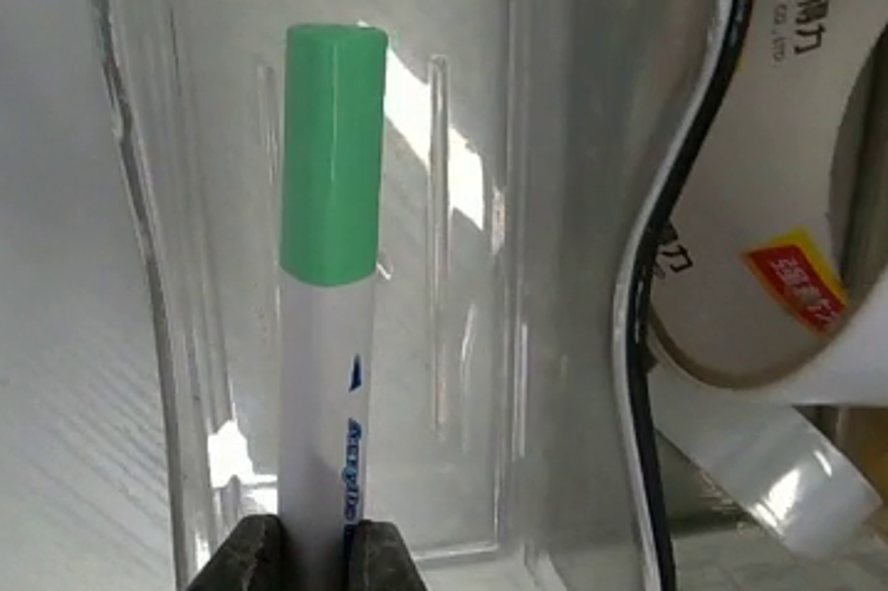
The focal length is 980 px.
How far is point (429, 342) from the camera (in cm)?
20.6
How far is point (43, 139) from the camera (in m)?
0.18
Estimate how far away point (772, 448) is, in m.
0.17
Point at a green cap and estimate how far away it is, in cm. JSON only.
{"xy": [335, 154], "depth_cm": 11.7}
